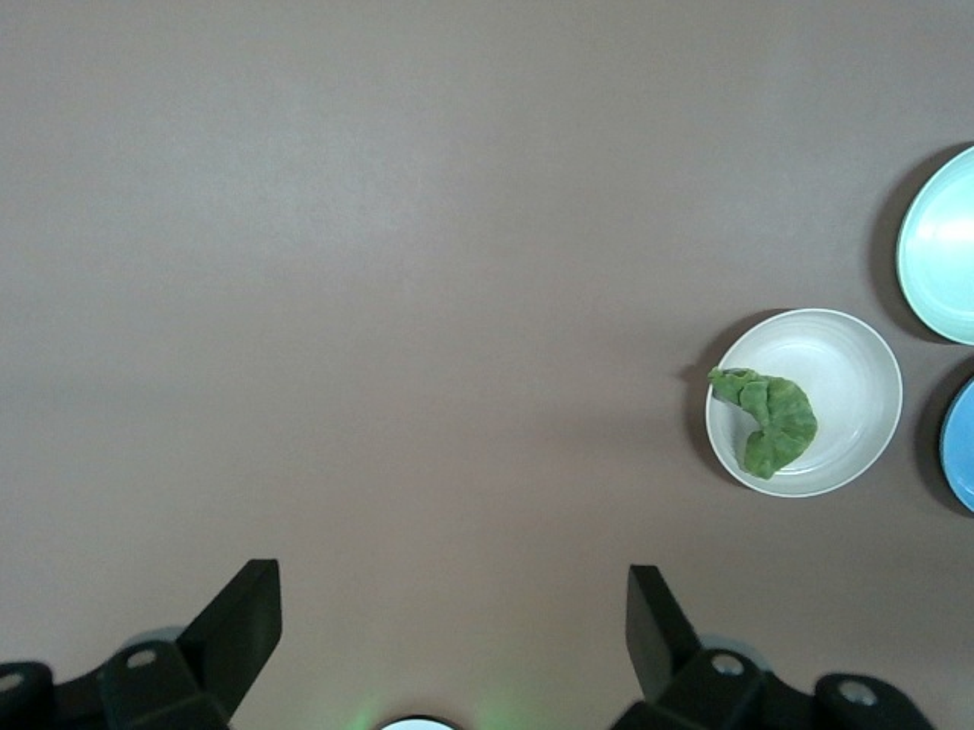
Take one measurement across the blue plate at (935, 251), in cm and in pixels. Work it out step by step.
Physical span ≈ 14.9 cm
Edges: (935, 174), (935, 330)
Span in the image = 330 - 174 = 156 px
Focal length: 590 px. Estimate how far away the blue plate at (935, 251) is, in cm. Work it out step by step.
Depth = focal length × physical span / span in the image = 590 × 14.9 / 156 = 56.4 cm
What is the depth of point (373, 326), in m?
0.612
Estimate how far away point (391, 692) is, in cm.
70.1
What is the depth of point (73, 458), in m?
0.649
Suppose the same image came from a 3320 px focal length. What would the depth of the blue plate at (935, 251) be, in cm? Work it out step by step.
Depth = focal length × physical span / span in the image = 3320 × 14.9 / 156 = 317.1 cm
